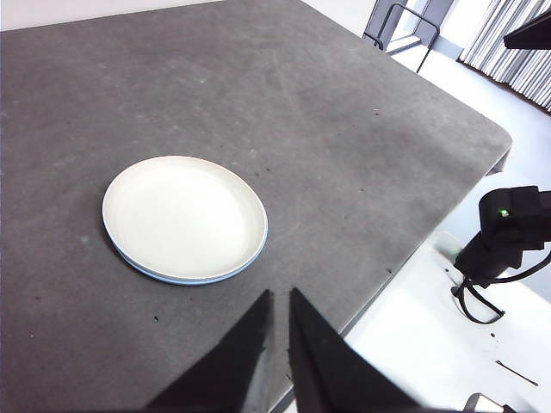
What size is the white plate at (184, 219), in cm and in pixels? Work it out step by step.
Real size ≈ 20.7 cm
Opposite edges: (103, 220), (266, 220)
Size in pixels = 266 - 103 = 163 px
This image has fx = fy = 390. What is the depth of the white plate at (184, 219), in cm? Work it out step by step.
Distance = focal length × real size / size in pixels = 390 × 20.7 / 163 = 49.5 cm
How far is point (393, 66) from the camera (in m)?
1.04
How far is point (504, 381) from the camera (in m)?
0.49
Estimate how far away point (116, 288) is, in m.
0.44
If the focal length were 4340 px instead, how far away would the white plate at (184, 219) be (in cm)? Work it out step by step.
Distance = focal length × real size / size in pixels = 4340 × 20.7 / 163 = 551.2 cm
